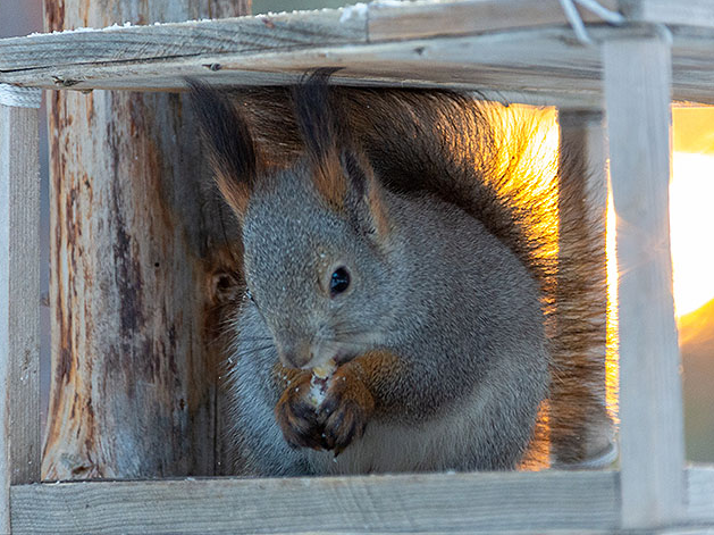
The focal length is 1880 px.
Guess how far the wooden plank near [643, 281] is from the lens. Report lengths in cm. Digits only.
Answer:
73.4
how big is the wooden plank near [643, 281] lengthwise
Report lengths in cm. Digits only.
Answer:
19.0
